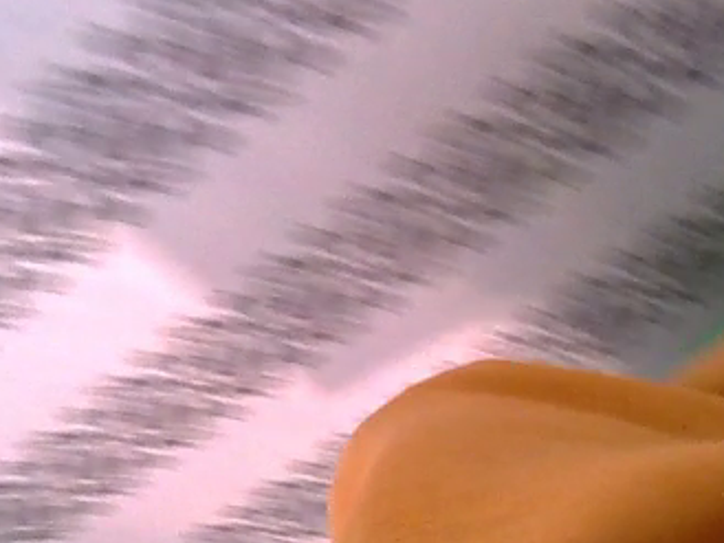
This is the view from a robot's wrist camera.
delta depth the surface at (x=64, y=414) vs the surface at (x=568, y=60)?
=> My estimate is 3.1 inches.
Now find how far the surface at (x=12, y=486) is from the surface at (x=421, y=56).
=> 13.9 inches or so.
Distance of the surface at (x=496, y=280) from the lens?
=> 19.4 inches from the camera.
